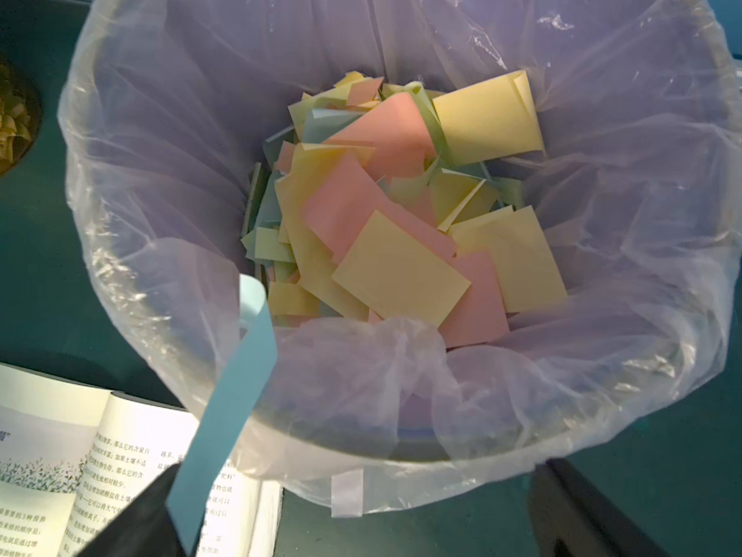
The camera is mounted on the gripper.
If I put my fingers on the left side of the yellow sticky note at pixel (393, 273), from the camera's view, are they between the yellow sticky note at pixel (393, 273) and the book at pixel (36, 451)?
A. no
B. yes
B
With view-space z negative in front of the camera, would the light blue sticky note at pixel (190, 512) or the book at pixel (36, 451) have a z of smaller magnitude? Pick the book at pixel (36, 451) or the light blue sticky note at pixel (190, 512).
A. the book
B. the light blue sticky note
B
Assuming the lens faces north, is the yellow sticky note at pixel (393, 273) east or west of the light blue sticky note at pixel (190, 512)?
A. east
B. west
A
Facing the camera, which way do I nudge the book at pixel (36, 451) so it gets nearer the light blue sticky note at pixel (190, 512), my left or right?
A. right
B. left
B
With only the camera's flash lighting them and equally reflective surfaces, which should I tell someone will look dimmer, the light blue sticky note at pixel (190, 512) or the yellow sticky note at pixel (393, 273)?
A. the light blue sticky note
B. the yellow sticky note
B
